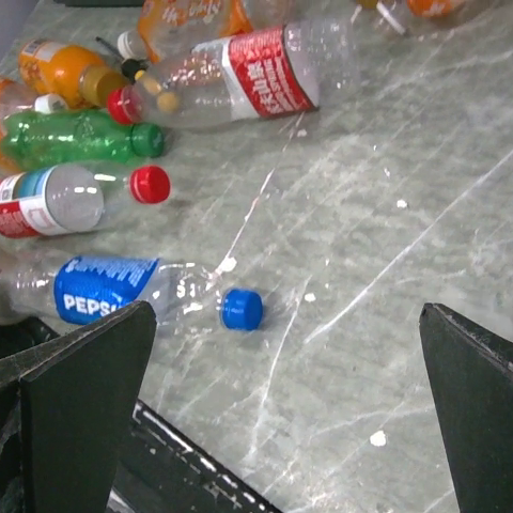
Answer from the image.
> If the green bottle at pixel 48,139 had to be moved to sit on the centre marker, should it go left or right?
right
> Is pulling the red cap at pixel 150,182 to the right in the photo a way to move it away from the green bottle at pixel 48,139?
yes
